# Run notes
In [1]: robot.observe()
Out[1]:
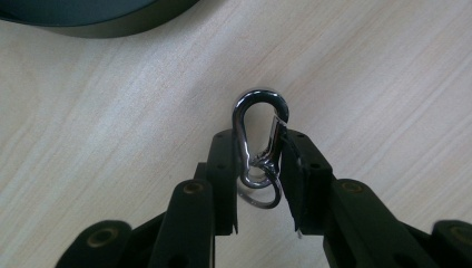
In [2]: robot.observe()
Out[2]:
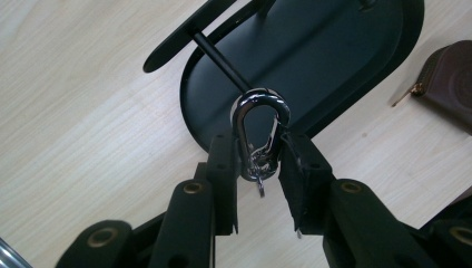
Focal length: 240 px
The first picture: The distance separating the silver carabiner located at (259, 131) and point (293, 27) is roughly 51 millimeters.
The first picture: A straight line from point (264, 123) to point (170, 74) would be 50 millimeters long.
